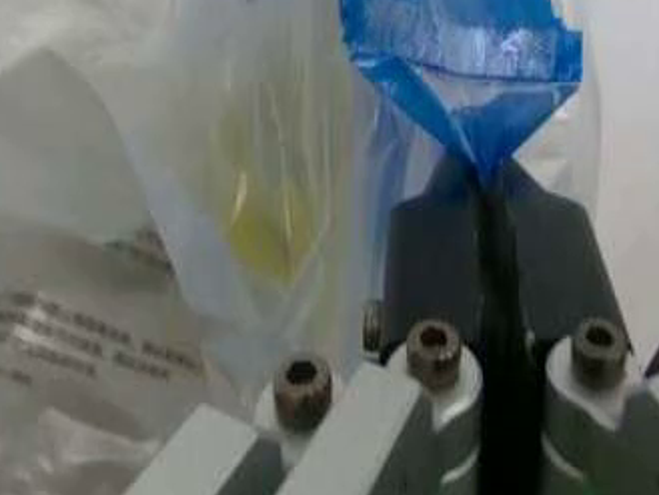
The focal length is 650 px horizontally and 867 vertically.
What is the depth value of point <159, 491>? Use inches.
About 2.9 inches from the camera.

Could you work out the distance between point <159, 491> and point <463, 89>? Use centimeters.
About 7.7 centimeters, straight-line.

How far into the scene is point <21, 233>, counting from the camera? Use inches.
I'd estimate 12.3 inches.

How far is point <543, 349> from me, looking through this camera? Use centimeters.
It's about 8.8 centimeters away.

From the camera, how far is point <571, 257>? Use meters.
Close to 0.102 meters.

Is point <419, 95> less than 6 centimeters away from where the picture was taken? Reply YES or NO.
NO

